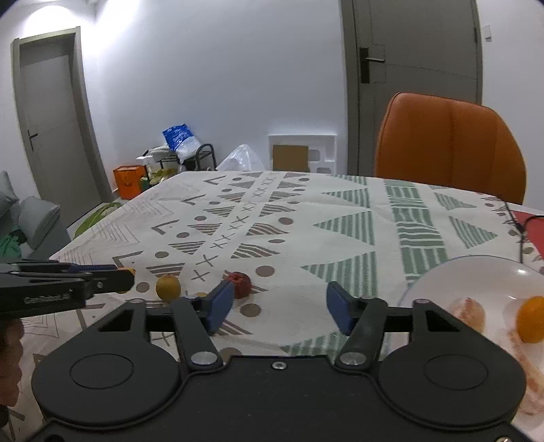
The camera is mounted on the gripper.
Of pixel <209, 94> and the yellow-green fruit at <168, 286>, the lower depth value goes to the yellow-green fruit at <168, 286>.
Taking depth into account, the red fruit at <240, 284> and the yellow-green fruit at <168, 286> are 6.9 cm apart.
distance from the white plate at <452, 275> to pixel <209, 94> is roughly 189.8 cm
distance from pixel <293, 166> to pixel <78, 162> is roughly 223.9 cm
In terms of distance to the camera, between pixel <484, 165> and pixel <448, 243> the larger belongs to pixel <484, 165>.
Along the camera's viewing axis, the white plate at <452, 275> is 17.1 cm out.
